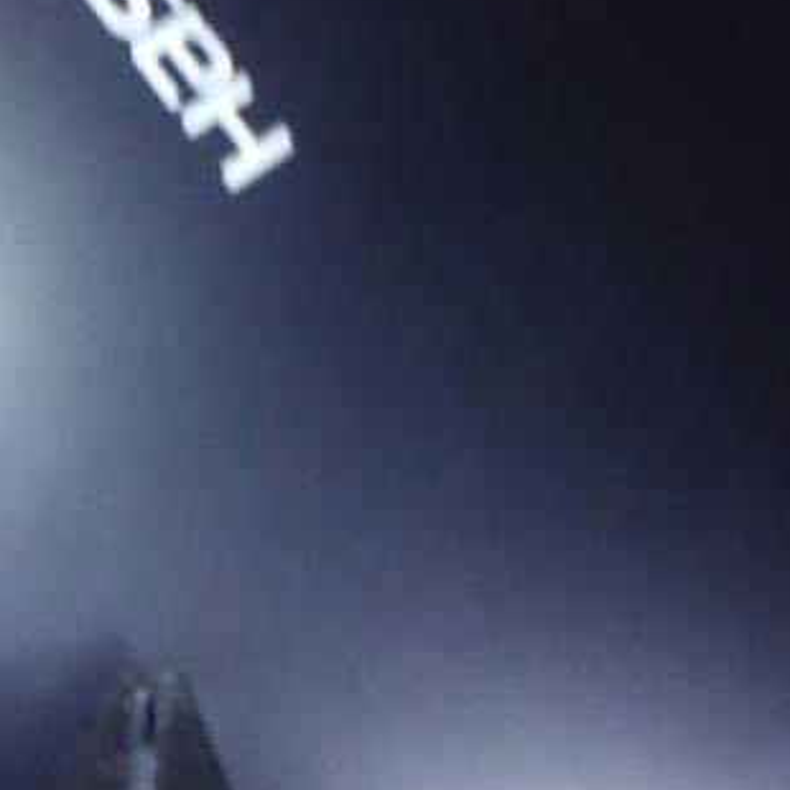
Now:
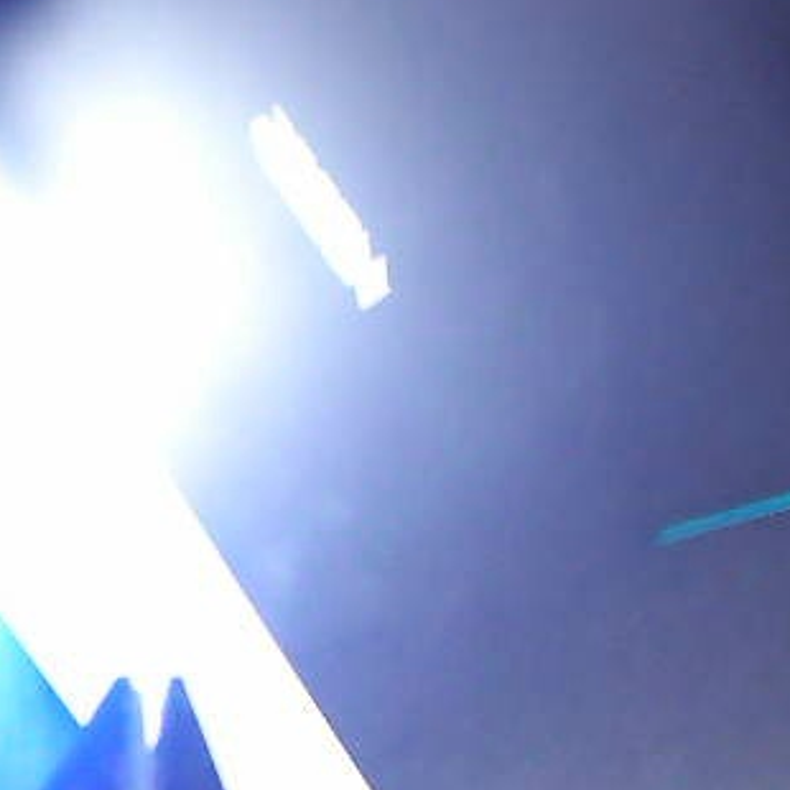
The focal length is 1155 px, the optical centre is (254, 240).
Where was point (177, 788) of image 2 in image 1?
on the gripper
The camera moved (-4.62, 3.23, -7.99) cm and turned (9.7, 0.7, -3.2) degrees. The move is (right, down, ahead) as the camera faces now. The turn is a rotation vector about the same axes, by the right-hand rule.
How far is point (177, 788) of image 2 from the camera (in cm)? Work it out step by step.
Same point in image 1: it moves with the camera, so can't triangulate
Estimated depth ≈ 8.5 cm
